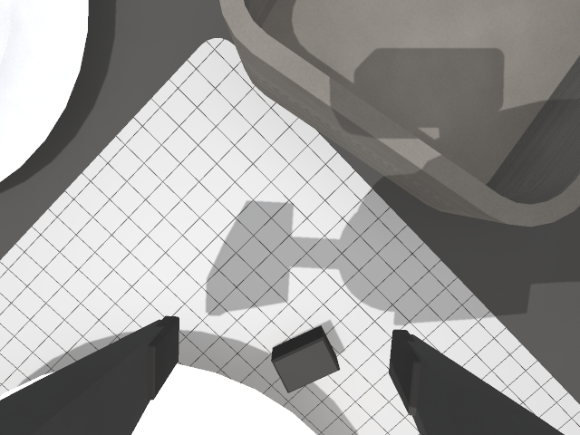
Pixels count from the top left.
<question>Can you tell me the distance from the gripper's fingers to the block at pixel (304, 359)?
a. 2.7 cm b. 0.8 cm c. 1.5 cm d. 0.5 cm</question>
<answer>a</answer>
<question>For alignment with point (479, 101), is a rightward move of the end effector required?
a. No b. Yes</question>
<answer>b</answer>
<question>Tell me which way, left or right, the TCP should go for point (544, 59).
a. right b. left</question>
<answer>a</answer>
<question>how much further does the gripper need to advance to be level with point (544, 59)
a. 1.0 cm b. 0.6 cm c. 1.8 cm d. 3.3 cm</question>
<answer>d</answer>
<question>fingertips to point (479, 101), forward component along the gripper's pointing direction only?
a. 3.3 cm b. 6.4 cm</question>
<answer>a</answer>
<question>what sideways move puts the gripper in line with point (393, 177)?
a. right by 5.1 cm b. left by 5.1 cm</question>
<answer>a</answer>
